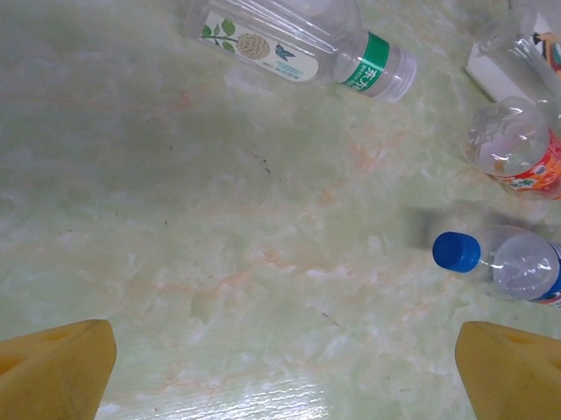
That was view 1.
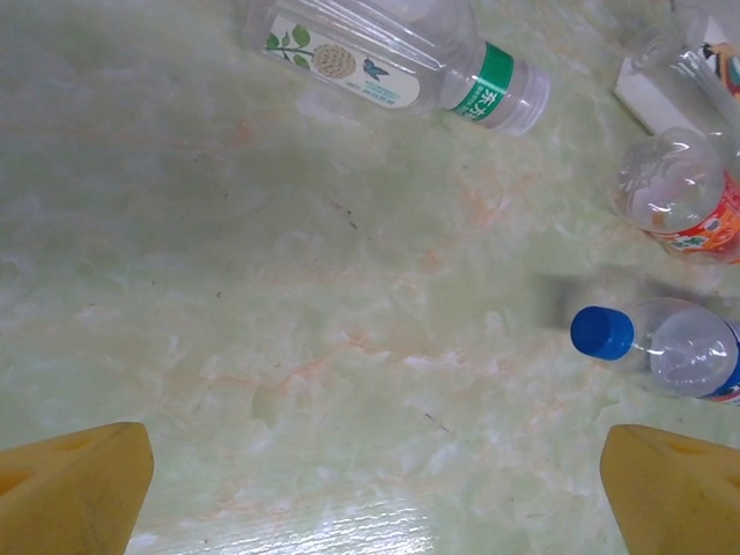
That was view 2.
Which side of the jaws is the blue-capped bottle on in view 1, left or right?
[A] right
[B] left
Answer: A
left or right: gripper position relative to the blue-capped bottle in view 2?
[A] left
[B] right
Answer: A
